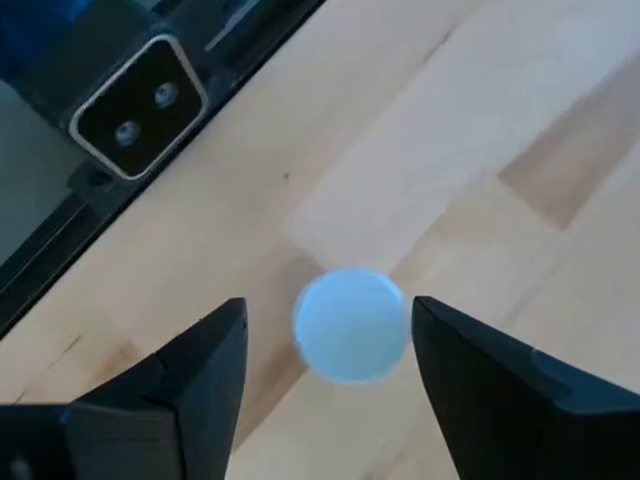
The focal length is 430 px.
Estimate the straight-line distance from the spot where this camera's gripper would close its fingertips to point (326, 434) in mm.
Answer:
64

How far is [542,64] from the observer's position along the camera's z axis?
17.7 centimetres

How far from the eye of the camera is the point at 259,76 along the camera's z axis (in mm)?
177

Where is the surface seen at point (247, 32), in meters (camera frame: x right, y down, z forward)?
(-0.031, -0.087, 0.179)

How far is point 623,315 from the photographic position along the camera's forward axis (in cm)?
15.8

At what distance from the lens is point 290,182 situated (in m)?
0.17

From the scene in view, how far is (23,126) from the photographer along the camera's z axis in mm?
984

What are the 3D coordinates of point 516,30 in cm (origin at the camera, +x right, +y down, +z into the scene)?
(8.0, -8.6, 18.0)

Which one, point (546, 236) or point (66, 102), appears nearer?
point (66, 102)

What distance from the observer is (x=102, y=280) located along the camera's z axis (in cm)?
16.1

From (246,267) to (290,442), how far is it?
64 millimetres

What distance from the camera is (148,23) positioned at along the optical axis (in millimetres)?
123

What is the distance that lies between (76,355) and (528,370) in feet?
0.50

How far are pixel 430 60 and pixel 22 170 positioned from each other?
1091mm

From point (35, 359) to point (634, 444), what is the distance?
0.18m

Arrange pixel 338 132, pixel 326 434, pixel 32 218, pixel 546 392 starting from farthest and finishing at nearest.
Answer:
pixel 32 218 → pixel 338 132 → pixel 326 434 → pixel 546 392

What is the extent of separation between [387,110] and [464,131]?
0.102 feet

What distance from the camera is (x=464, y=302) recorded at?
159 millimetres

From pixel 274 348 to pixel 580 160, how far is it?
13.6cm

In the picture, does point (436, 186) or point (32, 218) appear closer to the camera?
point (436, 186)

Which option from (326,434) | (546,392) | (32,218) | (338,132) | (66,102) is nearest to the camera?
(546,392)

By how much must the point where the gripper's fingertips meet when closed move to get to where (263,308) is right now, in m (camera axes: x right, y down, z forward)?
(-0.025, 0.007, 0.049)

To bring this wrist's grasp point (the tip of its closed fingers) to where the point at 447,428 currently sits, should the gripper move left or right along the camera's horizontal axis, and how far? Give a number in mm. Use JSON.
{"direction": "right", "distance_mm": 22}

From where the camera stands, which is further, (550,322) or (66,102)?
(550,322)

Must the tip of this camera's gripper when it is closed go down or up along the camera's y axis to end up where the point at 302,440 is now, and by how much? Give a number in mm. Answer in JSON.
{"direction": "down", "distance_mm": 52}

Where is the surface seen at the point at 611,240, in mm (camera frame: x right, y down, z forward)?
(107, 0, 163)

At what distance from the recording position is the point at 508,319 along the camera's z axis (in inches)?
6.22
